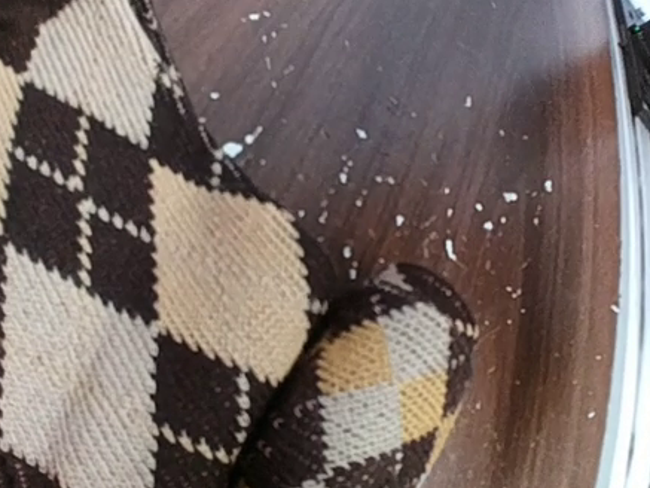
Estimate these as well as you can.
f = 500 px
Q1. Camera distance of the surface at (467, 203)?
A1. The depth is 16.8cm.

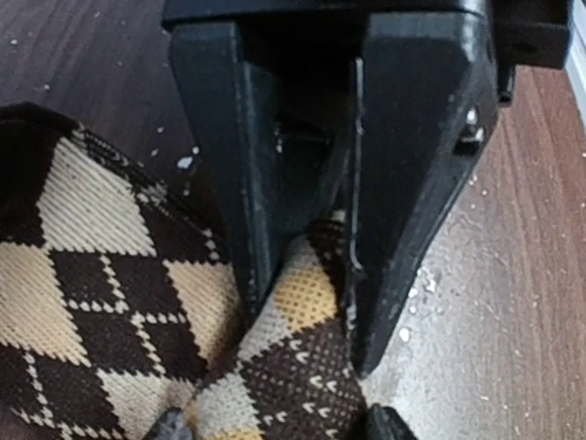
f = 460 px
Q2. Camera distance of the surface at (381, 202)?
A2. The depth is 8.3cm.

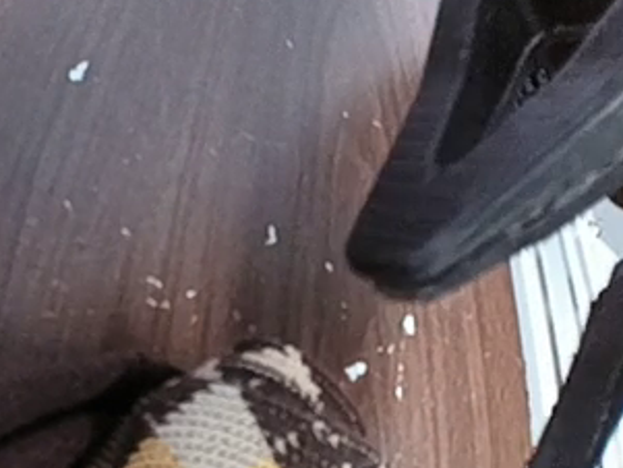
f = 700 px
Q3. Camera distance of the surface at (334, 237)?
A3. The depth is 20.0cm.

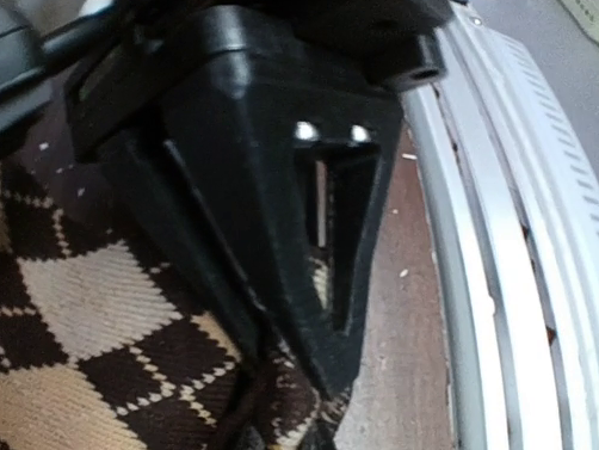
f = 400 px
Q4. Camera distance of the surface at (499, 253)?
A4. The depth is 15.7cm.

